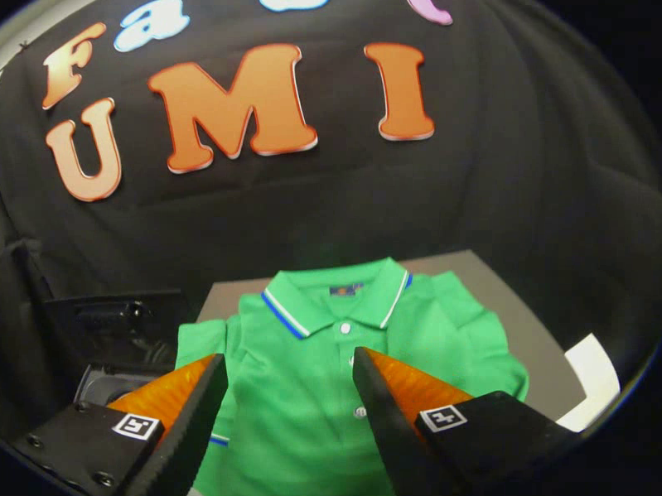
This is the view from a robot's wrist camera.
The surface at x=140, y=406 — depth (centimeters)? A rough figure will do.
7
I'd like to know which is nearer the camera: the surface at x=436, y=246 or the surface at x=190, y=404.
surface at x=190, y=404
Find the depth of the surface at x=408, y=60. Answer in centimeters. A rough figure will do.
50
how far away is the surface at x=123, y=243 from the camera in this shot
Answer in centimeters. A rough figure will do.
64
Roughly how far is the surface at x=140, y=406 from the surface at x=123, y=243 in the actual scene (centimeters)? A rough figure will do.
80
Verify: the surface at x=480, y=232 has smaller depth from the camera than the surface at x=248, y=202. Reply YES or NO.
NO
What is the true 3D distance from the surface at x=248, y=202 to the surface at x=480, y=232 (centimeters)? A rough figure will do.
72
